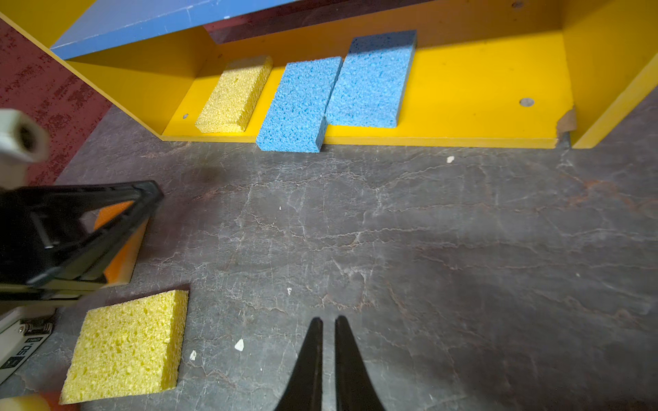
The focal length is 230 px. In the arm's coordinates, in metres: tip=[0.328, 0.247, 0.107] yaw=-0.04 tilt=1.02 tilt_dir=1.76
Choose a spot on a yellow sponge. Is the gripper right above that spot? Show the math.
Yellow sponge: pixel (224, 116)
Spot straight below the gripper: (367, 336)
Gap right in the picture ≈ -0.157 m
Gap up in the picture ≈ 0.231 m
Picture right, in the arm's axes = (cos(yaw), sin(yaw)) = (cos(-0.04), sin(-0.04)) = (0.999, -0.040)
Picture up, in the arm's axes = (-sin(yaw), cos(yaw)) = (0.040, 0.999)
Move = gap right × picture right + gap up × picture up = -0.157 × (0.999, -0.040) + 0.231 × (0.040, 0.999) = (-0.148, 0.237) m
Target = tip + move = (0.328, 0.247) + (-0.148, 0.237) = (0.180, 0.484) m
Distance to move = √((-0.148)² + 0.237²) = 0.279 m
Lined up (within 0.02 m)? 0.279 ≥ 0.02, so no
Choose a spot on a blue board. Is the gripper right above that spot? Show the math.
Blue board: pixel (115, 23)
Spot straight below the gripper: (367, 336)
Gap right in the picture ≈ -0.177 m
Gap up in the picture ≈ 0.223 m
Picture right, in the arm's axes = (cos(yaw), sin(yaw)) = (cos(-0.04), sin(-0.04)) = (0.999, -0.040)
Picture up, in the arm's axes = (-sin(yaw), cos(yaw)) = (0.040, 0.999)
Move = gap right × picture right + gap up × picture up = -0.177 × (0.999, -0.040) + 0.223 × (0.040, 0.999) = (-0.168, 0.230) m
Target = tip + move = (0.328, 0.247) + (-0.168, 0.230) = (0.160, 0.477) m
Distance to move = √((-0.168)² + 0.230²) = 0.285 m
Lined up (within 0.02 m)? 0.285 ≥ 0.02, so no
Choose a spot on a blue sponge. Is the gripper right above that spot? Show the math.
Blue sponge: pixel (368, 90)
Spot straight below the gripper: (367, 336)
Gap right in the picture ≈ 0.025 m
Gap up in the picture ≈ 0.208 m
Picture right, in the arm's axes = (cos(yaw), sin(yaw)) = (cos(-0.04), sin(-0.04)) = (0.999, -0.040)
Picture up, in the arm's axes = (-sin(yaw), cos(yaw)) = (0.040, 0.999)
Move = gap right × picture right + gap up × picture up = 0.025 × (0.999, -0.040) + 0.208 × (0.040, 0.999) = (0.033, 0.207) m
Target = tip + move = (0.328, 0.247) + (0.033, 0.207) = (0.361, 0.454) m
Distance to move = √(0.033² + 0.207²) = 0.210 m
Lined up (within 0.02 m)? 0.210 ≥ 0.02, so no
